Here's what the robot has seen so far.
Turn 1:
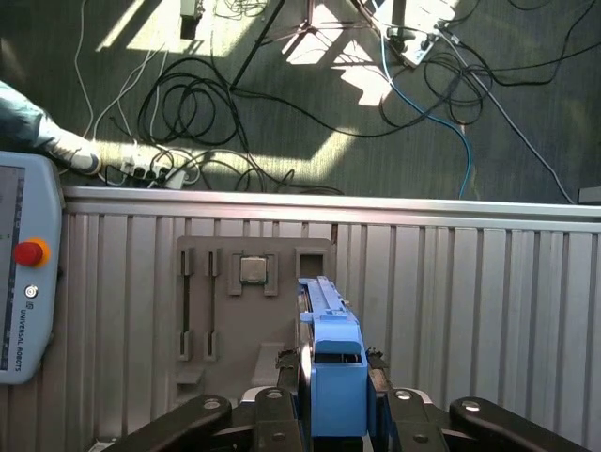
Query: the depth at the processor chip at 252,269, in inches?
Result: 19.0 inches
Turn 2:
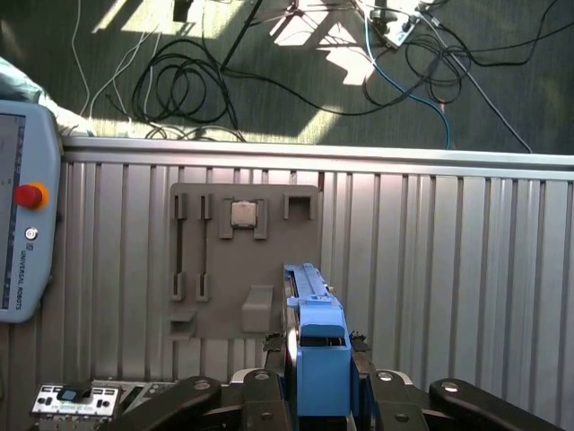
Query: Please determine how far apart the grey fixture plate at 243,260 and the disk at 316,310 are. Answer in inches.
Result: 14.0 inches
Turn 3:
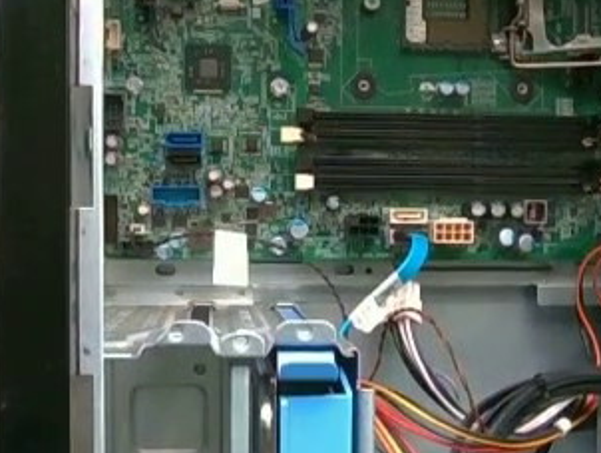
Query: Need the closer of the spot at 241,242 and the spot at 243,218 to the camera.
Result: the spot at 241,242
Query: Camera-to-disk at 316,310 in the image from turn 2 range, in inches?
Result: 5.8 inches
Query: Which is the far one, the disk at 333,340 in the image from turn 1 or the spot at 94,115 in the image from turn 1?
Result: the spot at 94,115 in the image from turn 1
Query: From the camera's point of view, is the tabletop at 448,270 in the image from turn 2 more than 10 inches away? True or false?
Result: true
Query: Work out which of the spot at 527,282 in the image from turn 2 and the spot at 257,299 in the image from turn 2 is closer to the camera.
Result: the spot at 257,299 in the image from turn 2
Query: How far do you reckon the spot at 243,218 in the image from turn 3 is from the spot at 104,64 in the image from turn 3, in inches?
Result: 3.7 inches
